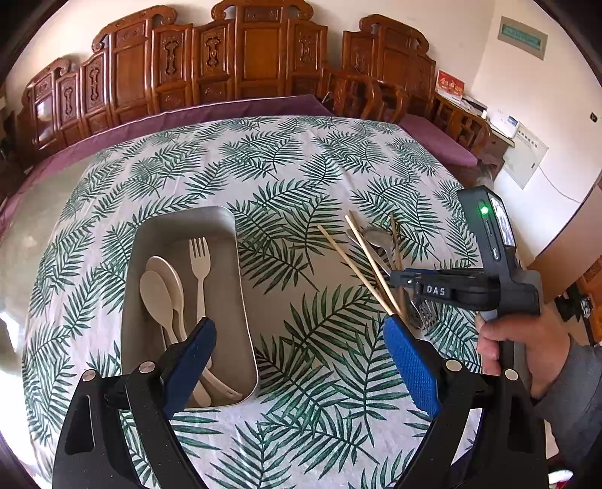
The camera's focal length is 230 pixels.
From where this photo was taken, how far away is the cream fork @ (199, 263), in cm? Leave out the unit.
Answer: 25.6
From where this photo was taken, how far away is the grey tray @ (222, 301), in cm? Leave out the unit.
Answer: 24.0
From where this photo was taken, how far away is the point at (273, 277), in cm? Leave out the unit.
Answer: 26.8
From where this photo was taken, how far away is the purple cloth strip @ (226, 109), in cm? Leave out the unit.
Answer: 84.5
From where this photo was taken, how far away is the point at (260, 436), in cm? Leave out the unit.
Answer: 16.4
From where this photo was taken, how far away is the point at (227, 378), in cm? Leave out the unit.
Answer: 19.5
